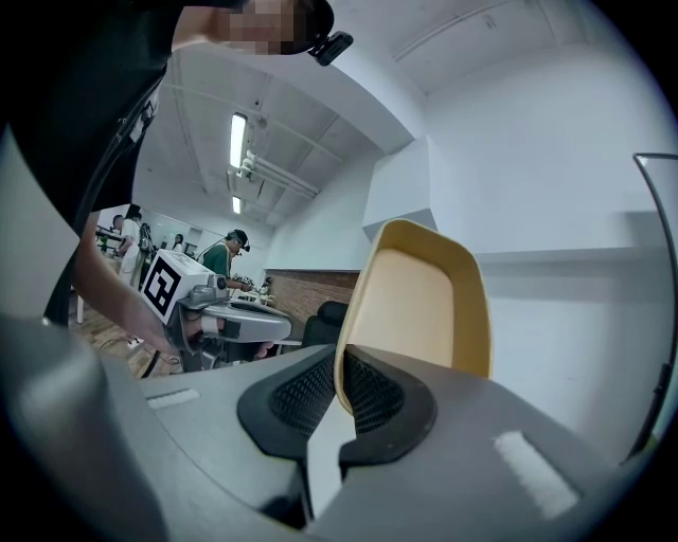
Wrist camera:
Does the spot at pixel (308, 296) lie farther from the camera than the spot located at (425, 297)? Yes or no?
Yes
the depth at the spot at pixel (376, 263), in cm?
15.9 cm
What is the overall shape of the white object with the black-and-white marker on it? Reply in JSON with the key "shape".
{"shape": "cube"}
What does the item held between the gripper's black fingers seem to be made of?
It seems to be made of plastic.
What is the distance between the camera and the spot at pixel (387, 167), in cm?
83.4 cm
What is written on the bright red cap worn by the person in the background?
The headwear on the person in the background is dark, not bright red, and no writing can be made out on it.
